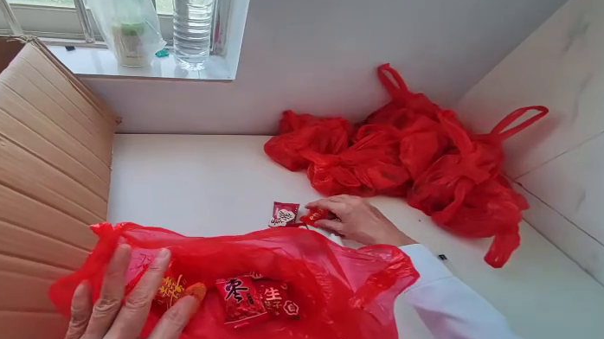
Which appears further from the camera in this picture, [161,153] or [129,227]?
[161,153]

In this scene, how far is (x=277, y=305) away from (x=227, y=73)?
508 mm

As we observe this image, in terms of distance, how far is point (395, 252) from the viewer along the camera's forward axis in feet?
0.932

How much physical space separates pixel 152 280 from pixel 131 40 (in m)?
0.491

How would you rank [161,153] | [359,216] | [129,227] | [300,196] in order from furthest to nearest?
[300,196] > [161,153] > [359,216] > [129,227]

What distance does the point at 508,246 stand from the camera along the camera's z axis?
0.514 metres

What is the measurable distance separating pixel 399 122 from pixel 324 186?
0.281 meters

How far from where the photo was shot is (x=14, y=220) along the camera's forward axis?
15.8 centimetres

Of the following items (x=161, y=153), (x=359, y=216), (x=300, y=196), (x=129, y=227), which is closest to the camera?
(x=129, y=227)

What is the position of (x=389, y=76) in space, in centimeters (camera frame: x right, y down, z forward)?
(15.3, -23.3, 60.5)

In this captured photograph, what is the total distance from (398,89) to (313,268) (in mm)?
500

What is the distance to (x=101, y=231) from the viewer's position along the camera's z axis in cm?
13.6

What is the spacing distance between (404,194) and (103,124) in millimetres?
567

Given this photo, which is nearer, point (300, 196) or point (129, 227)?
point (129, 227)

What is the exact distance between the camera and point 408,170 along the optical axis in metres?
0.592

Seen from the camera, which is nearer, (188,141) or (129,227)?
(129,227)

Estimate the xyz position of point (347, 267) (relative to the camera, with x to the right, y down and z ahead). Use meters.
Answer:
(0.046, 0.142, 0.317)

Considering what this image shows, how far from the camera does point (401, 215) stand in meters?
0.556

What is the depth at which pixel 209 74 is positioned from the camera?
507 millimetres

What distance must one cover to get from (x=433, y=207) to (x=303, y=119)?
0.322 m

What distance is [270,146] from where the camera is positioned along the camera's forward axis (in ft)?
1.837

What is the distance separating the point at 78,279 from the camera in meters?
0.134

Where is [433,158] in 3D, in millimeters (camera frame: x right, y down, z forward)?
(227, -25, 597)
